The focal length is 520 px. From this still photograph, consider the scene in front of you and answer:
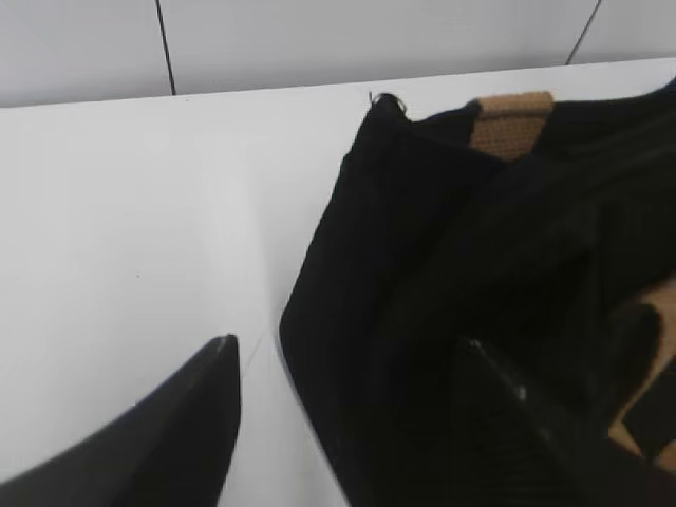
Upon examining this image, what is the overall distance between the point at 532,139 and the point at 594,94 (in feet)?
1.246

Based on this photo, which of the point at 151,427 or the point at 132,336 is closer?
the point at 151,427

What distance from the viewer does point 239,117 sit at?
0.413 metres

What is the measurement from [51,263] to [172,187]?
90 mm

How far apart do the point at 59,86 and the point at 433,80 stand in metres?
0.313

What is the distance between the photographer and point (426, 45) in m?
0.475

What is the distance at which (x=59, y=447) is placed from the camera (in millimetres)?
258

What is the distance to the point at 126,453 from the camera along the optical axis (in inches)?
2.84

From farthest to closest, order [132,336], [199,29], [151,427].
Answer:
[199,29] → [132,336] → [151,427]

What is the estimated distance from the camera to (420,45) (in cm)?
47.3

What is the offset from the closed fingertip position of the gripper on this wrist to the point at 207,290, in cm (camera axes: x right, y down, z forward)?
(-8.2, 0.2, 19.9)

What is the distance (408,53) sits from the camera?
475 millimetres

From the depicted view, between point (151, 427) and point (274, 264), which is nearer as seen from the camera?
point (151, 427)

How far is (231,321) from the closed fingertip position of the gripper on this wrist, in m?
0.201

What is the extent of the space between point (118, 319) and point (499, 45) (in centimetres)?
41.1

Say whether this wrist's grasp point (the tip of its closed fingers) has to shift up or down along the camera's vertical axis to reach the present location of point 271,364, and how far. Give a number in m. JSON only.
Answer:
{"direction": "down", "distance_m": 0.042}

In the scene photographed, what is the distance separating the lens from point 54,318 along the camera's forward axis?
0.297m

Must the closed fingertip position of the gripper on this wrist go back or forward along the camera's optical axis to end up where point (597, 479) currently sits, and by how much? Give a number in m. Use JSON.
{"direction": "back", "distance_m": 0.054}

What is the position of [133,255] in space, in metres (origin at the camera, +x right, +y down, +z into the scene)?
(-0.128, 0.012, 0.327)

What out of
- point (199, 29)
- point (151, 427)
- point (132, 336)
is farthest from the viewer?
point (199, 29)

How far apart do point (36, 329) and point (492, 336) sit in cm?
25.9

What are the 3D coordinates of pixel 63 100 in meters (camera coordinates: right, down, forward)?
(-0.215, -0.106, 0.411)

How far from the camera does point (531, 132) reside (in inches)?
7.00

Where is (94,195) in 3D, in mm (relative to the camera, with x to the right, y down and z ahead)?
(-163, -27, 350)

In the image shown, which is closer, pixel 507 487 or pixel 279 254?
pixel 507 487

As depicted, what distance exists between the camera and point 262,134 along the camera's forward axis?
0.405 meters

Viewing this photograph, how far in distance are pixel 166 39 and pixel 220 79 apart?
0.177 ft
